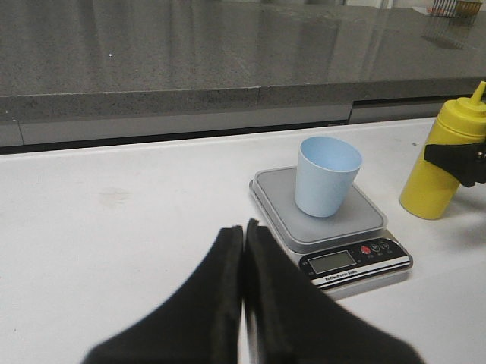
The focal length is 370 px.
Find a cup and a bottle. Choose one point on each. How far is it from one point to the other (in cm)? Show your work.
Cup: pixel (329, 162), depth ≈ 47.6 cm
Bottle: pixel (429, 189), depth ≈ 51.8 cm
Difference across the image ≈ 15.1 cm
Depth difference = 51.8 − 47.6 = 4.2 cm
Distance = √(difference across the image² + depth difference²) = √(15.1² + 4.2²) = 15.7 cm
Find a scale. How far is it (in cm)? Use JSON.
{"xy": [346, 252], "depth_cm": 44.9}
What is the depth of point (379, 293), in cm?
43.0
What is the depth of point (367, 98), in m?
0.73
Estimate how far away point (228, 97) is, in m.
0.63
